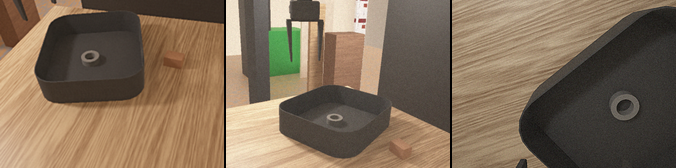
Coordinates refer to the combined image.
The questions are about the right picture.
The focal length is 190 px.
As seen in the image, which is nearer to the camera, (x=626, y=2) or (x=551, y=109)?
(x=626, y=2)

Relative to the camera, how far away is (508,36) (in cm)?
32.9

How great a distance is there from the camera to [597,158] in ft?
1.298

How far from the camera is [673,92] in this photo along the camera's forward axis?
1.133 feet

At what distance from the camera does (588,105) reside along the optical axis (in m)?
0.359

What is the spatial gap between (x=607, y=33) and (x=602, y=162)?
0.873 ft

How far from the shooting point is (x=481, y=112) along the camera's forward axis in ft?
1.228

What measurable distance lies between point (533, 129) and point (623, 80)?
0.187 meters

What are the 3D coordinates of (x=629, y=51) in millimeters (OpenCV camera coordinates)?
(116, -58, 325)

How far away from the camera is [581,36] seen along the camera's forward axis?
12.76 inches

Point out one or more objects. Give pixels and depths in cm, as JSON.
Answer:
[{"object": "bin", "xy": [662, 87], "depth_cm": 34.3}]

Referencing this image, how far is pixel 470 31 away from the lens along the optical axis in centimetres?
32.9

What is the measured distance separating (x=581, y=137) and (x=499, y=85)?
18.6 centimetres

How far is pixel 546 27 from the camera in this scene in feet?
1.057

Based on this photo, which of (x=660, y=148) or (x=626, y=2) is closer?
(x=626, y=2)

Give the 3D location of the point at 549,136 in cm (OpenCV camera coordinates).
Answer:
(-2.9, 10.5, 38.2)

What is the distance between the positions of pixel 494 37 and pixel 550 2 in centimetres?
11.2
